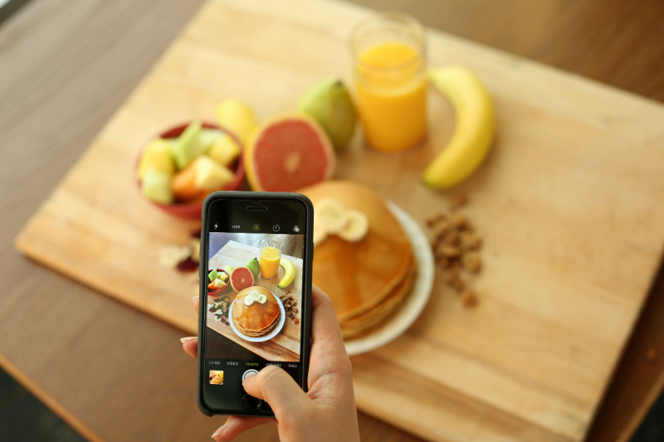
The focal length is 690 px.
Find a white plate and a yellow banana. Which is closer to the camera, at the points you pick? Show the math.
White plate: at (412, 299), depth ≈ 65.3 cm
Yellow banana: at (464, 128), depth ≈ 72.6 cm
Comparison: 65.3 < 72.6
Answer: white plate
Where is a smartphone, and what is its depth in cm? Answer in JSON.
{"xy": [252, 294], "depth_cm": 47.7}
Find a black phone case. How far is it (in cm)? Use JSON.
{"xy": [305, 288], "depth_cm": 47.6}
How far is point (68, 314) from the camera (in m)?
0.706
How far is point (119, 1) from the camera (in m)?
0.937
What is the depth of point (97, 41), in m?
0.900
